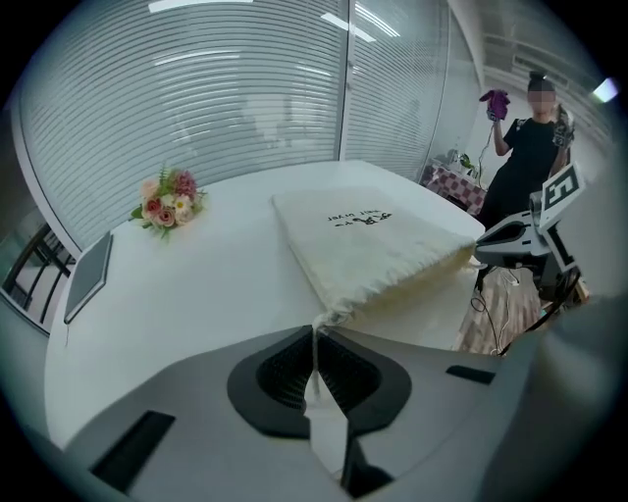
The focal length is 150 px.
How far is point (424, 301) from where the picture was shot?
149 mm

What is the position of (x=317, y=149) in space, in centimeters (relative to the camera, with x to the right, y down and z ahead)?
(1.8, -41.3, 52.4)

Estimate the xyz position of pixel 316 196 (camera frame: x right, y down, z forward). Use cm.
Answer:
(0.8, -12.1, 31.1)

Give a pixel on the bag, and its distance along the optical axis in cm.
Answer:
(373,240), 21.1 cm

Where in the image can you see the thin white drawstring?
(314, 346)

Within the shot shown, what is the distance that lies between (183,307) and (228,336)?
0.069 meters

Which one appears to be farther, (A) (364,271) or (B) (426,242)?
(B) (426,242)

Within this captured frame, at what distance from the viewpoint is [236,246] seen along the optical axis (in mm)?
199

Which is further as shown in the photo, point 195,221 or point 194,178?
point 194,178

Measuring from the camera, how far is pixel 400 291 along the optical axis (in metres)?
0.156

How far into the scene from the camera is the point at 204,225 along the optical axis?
232 mm

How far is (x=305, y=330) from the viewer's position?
0.095m

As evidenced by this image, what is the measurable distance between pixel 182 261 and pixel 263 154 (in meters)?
0.425

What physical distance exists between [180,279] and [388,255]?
11.10 inches

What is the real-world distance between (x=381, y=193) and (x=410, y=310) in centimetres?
31.1

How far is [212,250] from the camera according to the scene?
19.2cm

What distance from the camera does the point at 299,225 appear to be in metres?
0.233

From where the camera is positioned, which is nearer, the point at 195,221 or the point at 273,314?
the point at 273,314

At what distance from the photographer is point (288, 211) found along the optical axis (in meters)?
0.265
